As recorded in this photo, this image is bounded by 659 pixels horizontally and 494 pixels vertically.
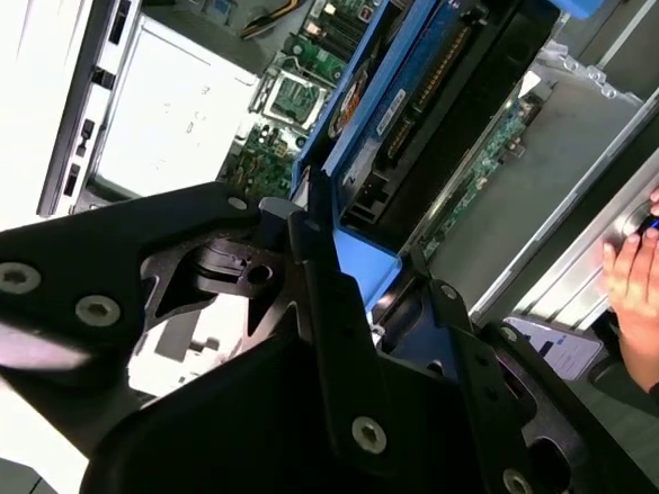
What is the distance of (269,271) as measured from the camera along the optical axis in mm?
110

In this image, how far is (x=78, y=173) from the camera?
0.30 m

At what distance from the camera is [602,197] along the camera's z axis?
321mm

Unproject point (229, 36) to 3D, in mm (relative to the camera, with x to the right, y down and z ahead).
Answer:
(-83, -174, 368)

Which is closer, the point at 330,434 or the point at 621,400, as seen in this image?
the point at 330,434

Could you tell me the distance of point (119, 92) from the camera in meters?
0.29

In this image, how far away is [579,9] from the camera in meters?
0.11

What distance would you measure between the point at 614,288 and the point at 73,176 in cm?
58.7

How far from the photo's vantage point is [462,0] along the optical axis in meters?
0.11

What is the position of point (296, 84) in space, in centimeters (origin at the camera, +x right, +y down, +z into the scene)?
(-3.1, -15.4, 42.4)

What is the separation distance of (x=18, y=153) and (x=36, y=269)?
0.29m

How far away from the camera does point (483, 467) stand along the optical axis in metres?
0.07

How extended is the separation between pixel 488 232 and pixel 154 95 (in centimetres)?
31.0

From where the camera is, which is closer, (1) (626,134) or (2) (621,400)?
(1) (626,134)

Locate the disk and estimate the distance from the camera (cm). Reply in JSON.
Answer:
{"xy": [365, 128], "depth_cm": 14.3}

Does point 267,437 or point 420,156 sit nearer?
point 267,437

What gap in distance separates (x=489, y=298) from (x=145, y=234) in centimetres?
33.1

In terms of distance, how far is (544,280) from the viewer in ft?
1.87
